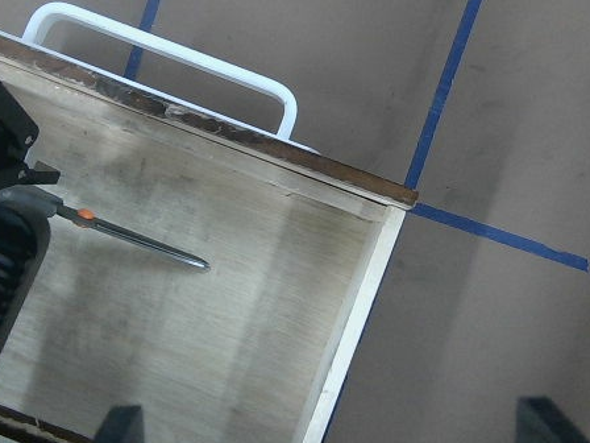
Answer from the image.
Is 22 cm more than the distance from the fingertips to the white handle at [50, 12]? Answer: no
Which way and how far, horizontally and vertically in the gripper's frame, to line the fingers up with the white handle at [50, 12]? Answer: left by 14.7 cm and up by 14.4 cm
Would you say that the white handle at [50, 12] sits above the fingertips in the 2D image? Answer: yes
